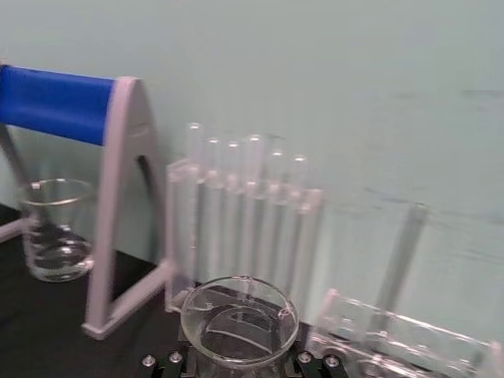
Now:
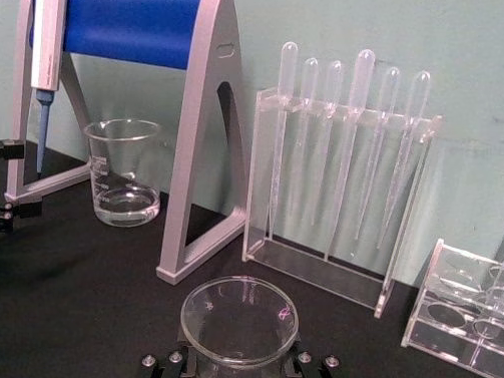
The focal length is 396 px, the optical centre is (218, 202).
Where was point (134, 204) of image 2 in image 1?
[69, 257]
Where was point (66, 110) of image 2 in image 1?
[4, 166]
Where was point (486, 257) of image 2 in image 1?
[370, 304]
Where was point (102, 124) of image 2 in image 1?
[36, 185]
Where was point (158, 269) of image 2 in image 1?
[84, 325]
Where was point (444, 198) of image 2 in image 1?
[334, 252]
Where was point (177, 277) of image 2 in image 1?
[104, 332]
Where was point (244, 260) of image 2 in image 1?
[168, 311]
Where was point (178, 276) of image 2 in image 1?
[105, 331]
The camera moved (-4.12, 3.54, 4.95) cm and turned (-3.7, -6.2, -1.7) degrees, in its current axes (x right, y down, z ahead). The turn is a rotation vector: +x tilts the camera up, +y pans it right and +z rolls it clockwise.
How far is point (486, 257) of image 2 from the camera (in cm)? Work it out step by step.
Same point in image 1: (370, 304)
Lens distortion: small
With the camera's turn undone = (370, 304) rotated by (3.7, 6.2, 1.7) degrees = (416, 287)
Disparity in x = 416 - 486 = -70 px
Pixels from centre = 416 - 218 = 198 px
Depth = (focal length * move right - pixels from centre * move ahead) / disparity = (396 * (-4.12) - 198 * 4.95) / (-70) = (-1631.52 - 980.1) / (-70) = -2611.62 / (-70) = 37.3 cm
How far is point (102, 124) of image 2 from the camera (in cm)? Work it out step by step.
Same point in image 1: (36, 185)
Lens distortion: small
With the camera's turn undone = (36, 185) rotated by (3.7, 6.2, 1.7) degrees = (86, 156)
Disparity in y = 156 - 124 = 32 px
Pixels from centre = 156 - 202 = -46 px
Depth = (focal length * move down - pixels from centre * move ahead) / disparity = (396 * 3.54 - (-46) * 4.95) / 32 = (1401.84 - (-227.7)) / 32 = 1629.54 / 32 = 50.9 cm
